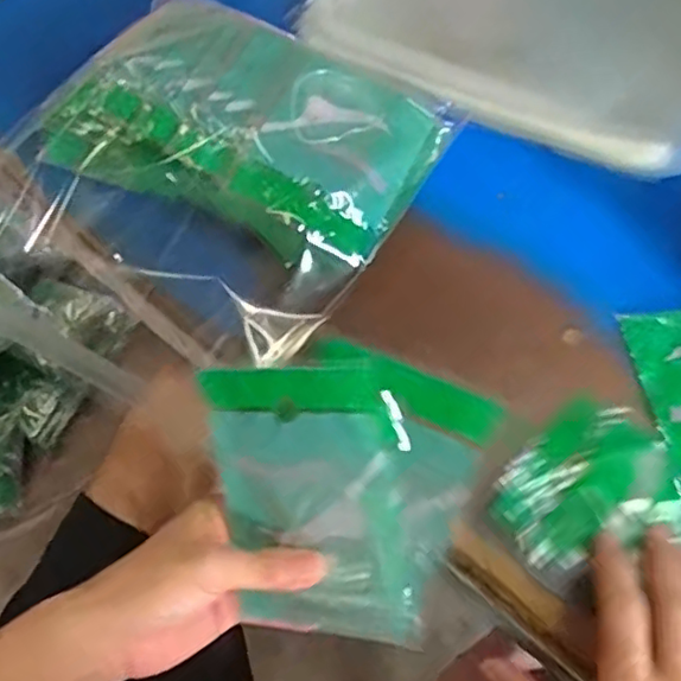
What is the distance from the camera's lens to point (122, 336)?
129.0cm

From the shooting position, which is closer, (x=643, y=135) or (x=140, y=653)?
(x=140, y=653)

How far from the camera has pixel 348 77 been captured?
1.627 feet

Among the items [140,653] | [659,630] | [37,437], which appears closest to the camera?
[659,630]

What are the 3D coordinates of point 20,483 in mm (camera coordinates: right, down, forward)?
(-527, 236, 1155)

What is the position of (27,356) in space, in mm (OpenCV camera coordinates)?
(-533, 27, 1196)

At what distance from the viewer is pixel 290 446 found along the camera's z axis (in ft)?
1.245

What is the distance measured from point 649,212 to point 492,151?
0.123 m

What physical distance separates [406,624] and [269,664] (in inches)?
30.26

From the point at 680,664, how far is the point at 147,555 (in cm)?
27.2

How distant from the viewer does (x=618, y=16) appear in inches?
30.53

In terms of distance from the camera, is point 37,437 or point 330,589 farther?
point 37,437

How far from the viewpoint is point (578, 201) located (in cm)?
52.0

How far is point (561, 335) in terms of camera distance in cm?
46.4

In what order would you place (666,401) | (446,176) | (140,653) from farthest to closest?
(446,176)
(666,401)
(140,653)

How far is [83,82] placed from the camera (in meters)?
0.497

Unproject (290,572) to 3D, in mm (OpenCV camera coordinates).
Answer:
(-27, 124, 374)

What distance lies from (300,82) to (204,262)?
0.460 ft

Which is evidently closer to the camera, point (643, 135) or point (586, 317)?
point (586, 317)

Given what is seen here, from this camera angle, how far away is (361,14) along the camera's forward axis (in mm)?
600

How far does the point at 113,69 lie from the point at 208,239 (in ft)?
0.472

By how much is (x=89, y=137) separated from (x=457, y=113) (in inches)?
10.53

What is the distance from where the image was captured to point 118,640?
0.368 m
